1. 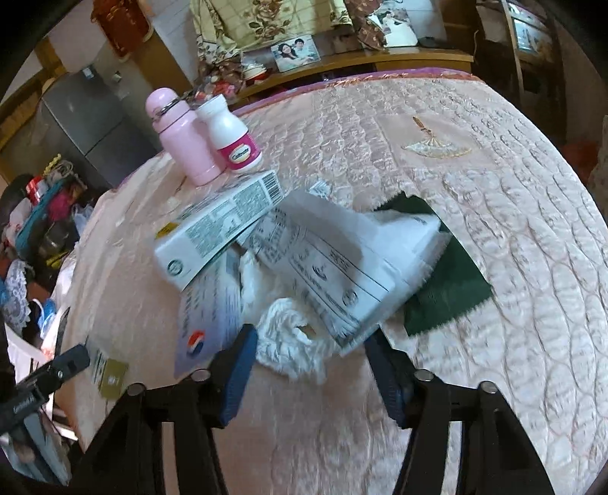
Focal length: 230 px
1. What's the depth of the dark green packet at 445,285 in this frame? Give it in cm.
10.1
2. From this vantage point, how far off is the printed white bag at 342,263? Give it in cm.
10.2
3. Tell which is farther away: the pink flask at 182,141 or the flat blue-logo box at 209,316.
pink flask
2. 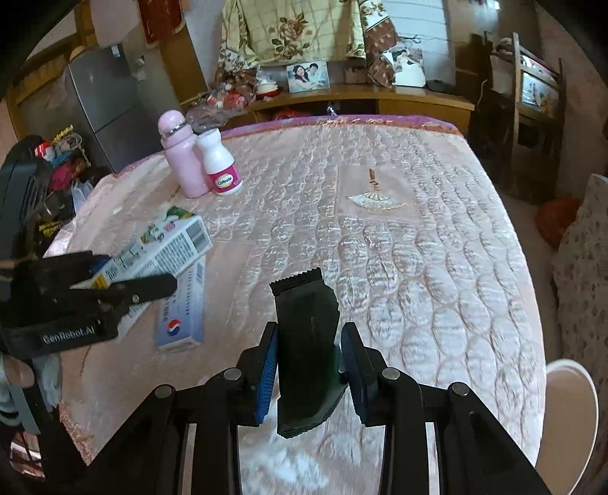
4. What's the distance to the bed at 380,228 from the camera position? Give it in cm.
24.6
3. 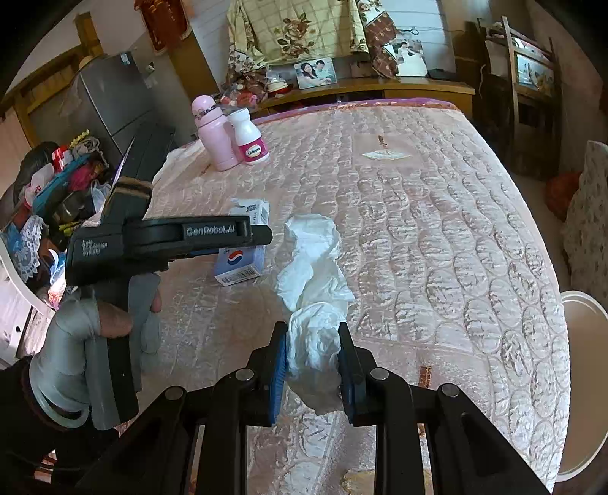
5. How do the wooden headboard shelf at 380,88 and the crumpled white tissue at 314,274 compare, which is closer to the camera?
crumpled white tissue
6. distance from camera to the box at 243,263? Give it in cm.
20.8
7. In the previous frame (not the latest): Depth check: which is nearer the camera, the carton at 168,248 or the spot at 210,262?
carton at 168,248
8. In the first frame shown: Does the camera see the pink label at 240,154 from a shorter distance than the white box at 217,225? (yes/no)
No.
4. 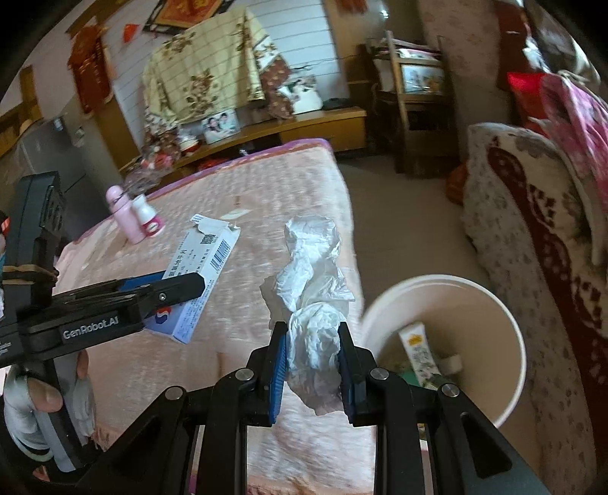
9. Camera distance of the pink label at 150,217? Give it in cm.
45.9
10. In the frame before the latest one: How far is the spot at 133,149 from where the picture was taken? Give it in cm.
9.9
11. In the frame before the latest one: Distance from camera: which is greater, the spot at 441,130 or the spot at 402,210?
spot at 441,130
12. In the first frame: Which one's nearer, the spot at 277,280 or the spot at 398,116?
spot at 277,280
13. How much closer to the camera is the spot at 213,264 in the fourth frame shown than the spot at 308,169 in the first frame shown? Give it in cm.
4.9
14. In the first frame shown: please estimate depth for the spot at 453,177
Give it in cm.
16.2
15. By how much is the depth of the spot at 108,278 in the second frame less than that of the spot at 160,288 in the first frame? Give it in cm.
9.5
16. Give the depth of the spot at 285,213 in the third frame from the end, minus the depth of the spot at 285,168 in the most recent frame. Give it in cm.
-26.6
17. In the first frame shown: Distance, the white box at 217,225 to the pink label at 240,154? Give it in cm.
15.8
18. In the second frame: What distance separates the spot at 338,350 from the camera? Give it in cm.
10.6
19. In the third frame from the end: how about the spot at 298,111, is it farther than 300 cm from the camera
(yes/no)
No.
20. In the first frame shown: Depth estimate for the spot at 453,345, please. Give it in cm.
10.4
